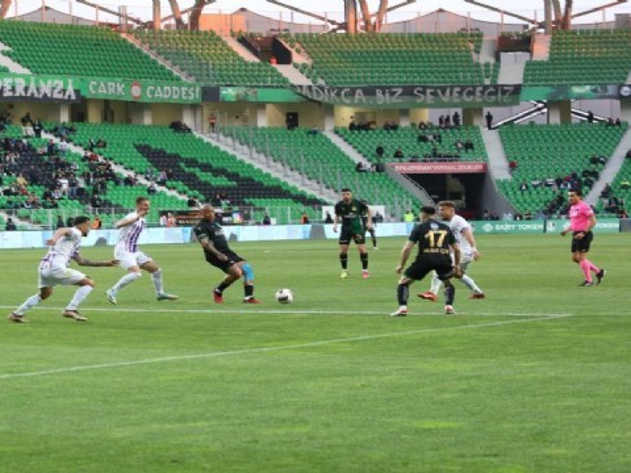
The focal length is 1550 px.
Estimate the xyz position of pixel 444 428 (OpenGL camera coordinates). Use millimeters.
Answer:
(1051, -1563, -12589)

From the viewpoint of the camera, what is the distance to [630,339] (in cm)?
2016

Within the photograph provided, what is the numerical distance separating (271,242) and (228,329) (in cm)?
4875

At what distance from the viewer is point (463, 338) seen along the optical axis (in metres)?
20.8

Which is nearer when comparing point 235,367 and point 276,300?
point 235,367

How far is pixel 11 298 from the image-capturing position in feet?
102

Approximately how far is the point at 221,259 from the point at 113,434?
52.6 feet

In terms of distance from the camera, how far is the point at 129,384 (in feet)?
52.5

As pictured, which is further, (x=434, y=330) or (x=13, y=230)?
(x=13, y=230)

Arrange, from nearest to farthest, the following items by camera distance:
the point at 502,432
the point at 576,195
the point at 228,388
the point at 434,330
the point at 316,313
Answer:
the point at 502,432 → the point at 228,388 → the point at 434,330 → the point at 316,313 → the point at 576,195

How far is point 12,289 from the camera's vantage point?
3436 centimetres

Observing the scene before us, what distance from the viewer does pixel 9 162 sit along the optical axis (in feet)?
260

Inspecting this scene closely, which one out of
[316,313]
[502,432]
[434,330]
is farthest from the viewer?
[316,313]

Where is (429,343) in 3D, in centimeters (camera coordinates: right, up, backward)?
(147, -139, -2005)

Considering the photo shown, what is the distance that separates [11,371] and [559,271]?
930 inches

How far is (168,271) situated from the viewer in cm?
4248

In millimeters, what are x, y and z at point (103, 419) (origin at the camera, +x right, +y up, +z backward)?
(-1833, -1584, -13330)

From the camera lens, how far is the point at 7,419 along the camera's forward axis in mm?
13413

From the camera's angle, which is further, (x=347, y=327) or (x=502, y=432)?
(x=347, y=327)

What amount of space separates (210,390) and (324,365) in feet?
8.16

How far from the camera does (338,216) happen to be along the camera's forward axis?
1586 inches

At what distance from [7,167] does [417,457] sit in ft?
227

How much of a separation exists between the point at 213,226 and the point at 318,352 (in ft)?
33.1
